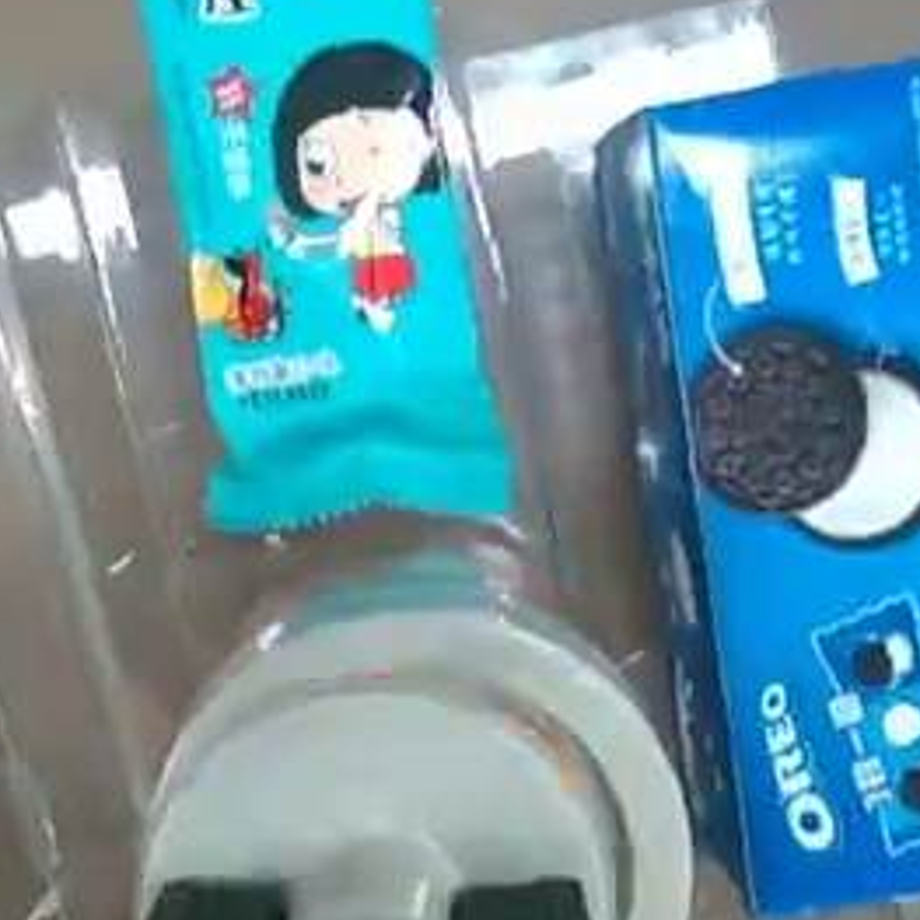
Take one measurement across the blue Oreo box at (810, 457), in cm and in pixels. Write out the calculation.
True size: about 17.3 cm
Endpoints: (760, 89), (871, 900)
Size in pixels = sqrt((871 - 760)^2 + (900 - 89)^2) = 819 px
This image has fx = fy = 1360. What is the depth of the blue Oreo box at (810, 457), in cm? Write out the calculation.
Depth = focal length * true size / size in pixels = 1360 * 17.3 / 819 = 28.7 cm
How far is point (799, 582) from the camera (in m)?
0.283
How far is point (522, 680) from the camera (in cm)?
18.6
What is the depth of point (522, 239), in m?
0.353
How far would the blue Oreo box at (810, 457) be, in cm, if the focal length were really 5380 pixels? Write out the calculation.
Depth = focal length * true size / size in pixels = 5380 * 17.3 / 819 = 113.6 cm
